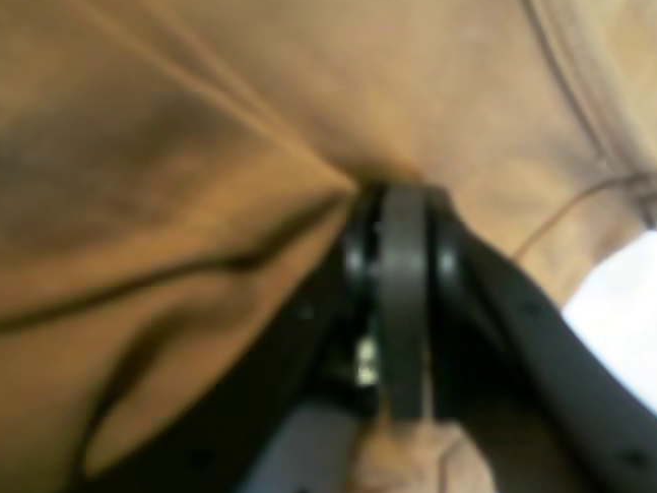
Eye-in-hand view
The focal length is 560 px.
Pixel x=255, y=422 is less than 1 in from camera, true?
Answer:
no
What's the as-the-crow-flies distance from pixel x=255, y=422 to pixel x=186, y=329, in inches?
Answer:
Around 2.2 in, point to point.
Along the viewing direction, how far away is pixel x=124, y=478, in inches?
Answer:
I'd estimate 2.3 in.
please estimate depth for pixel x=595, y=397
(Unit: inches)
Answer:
2.4 in or so.
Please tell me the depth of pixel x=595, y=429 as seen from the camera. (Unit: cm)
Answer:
Close to 5.7 cm.
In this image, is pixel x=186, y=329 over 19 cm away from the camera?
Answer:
no
